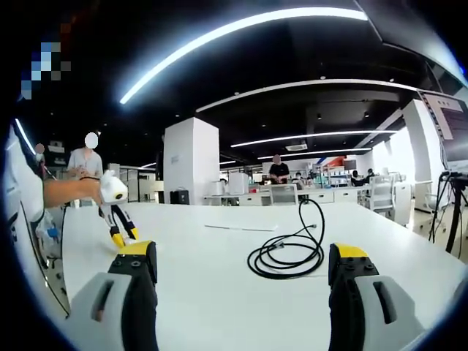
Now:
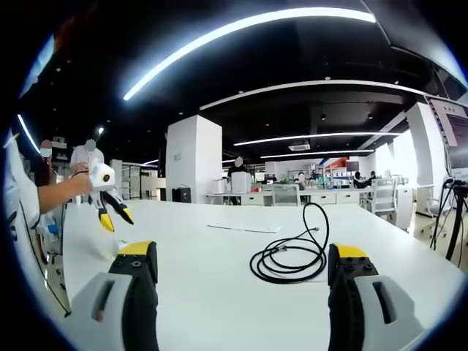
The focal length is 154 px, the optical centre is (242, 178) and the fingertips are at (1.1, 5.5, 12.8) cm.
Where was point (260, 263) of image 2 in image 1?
[257, 260]
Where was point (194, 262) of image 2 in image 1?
[192, 261]
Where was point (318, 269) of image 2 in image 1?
[315, 264]
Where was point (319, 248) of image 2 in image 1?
[315, 243]
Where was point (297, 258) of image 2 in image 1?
[294, 254]
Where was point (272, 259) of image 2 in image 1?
[269, 255]
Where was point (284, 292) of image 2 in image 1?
[282, 288]
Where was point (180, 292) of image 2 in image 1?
[179, 290]
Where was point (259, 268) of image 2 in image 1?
[256, 264]
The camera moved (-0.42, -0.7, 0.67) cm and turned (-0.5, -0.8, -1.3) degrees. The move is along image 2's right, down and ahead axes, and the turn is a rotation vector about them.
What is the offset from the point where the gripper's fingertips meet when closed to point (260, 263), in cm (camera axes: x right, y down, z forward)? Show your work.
In image 1: (257, 260)
Lens distortion: too large to triangulate
Depth by eye: about 29.0 cm
Right of the camera: about 3.6 cm
Down from the camera: about 17.9 cm
From the fingertips = (right, down, depth) - fingertips = (3.6, 17.9, 29.0) - (1.1, 5.5, 12.8) = (2.5, 12.4, 16.2) cm
Between the fingers? no
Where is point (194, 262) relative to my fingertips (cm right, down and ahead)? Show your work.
In image 1: (192, 261)
Lens distortion: too large to triangulate
Depth by eye: about 29.2 cm
Right of the camera: about -10.8 cm
Down from the camera: about 18.6 cm
From the fingertips = (right, down, depth) - fingertips = (-10.8, 18.6, 29.2) - (1.1, 5.5, 12.8) = (-11.9, 13.1, 16.4) cm
Between the fingers? no
